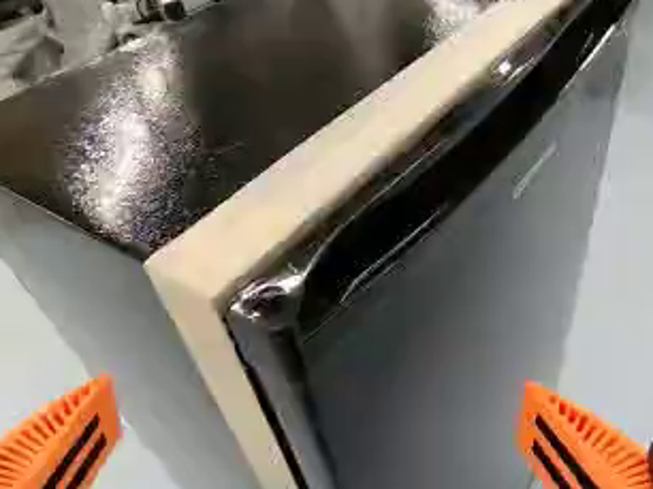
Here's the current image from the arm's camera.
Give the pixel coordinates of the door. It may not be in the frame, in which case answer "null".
[474, 321]

